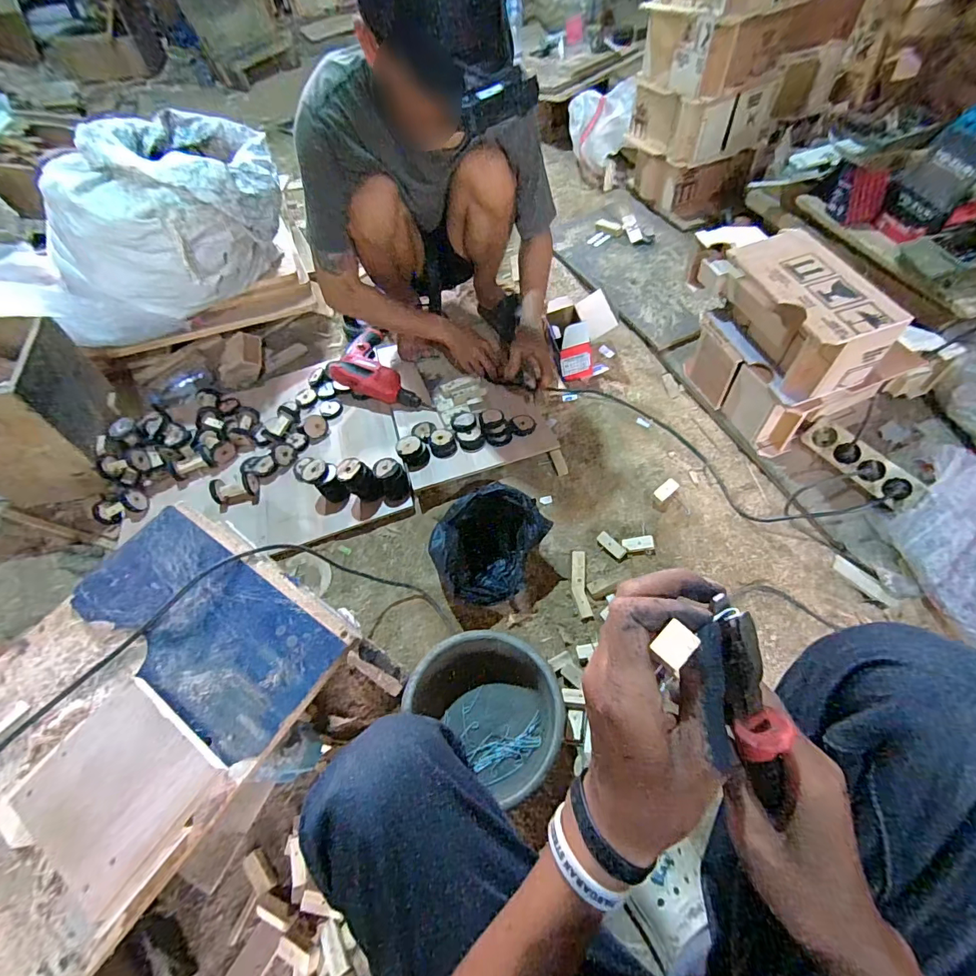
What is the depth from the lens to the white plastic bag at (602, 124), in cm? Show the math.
Edge pixels: (633, 77), (592, 170)
Real span parallel to the image plane ≈ 31.5 cm
Span in pixels = √((633 - 592)² + (170 - 77)²) = 102 px
Focal length ≈ 460 px
Distance from the camera = focal length · real span / span in pixels = 460 · 31.5 / 102 = 142.1 cm
